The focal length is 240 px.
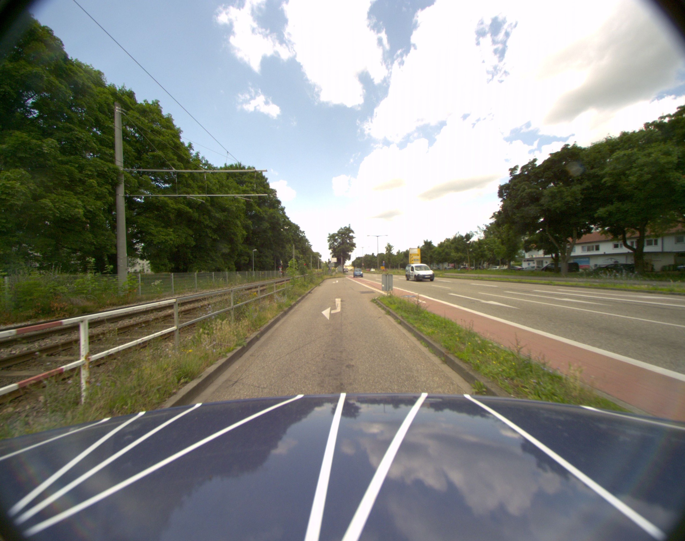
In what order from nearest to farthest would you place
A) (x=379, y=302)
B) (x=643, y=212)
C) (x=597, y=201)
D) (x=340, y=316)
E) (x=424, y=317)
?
(x=424, y=317)
(x=340, y=316)
(x=379, y=302)
(x=643, y=212)
(x=597, y=201)

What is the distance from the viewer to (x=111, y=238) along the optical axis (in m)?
14.4

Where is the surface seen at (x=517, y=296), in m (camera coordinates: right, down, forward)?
(8.30, 1.09, 11.47)

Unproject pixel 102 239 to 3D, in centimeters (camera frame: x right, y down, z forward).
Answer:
(-1374, -189, 1370)

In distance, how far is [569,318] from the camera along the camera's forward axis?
681cm

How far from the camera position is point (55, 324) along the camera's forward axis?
795 cm

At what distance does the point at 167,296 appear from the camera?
15050mm

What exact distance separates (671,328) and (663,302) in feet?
17.1

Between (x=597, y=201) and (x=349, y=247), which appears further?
(x=349, y=247)

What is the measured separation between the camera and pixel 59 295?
29.4ft

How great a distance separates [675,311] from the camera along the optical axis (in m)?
7.12

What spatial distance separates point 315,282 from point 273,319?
15.0 metres

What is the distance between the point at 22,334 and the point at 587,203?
3685cm

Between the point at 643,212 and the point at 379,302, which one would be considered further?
the point at 643,212

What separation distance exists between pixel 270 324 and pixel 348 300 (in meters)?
5.92

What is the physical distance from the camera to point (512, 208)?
2623cm

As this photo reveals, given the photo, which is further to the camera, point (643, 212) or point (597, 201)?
point (597, 201)

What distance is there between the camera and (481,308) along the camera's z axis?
28.5 ft

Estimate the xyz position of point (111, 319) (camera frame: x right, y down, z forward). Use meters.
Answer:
(-8.53, 1.70, 8.82)

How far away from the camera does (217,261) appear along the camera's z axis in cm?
2792

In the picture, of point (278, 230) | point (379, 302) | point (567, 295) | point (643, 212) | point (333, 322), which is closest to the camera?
point (333, 322)

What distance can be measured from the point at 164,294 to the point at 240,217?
18290mm

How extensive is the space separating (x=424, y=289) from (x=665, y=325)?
400 inches
